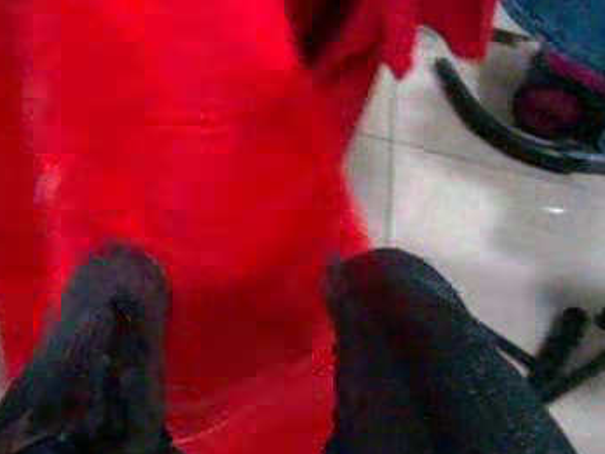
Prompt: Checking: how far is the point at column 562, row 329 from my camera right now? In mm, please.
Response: 1010 millimetres.

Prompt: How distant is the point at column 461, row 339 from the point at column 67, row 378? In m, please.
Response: 0.040 metres.

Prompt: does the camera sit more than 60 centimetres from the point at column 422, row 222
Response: Yes.

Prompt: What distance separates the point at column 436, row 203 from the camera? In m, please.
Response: 1.161 metres.

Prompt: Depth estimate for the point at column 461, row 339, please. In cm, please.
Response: 7.4 centimetres.

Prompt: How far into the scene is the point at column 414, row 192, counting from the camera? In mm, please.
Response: 1163 millimetres.

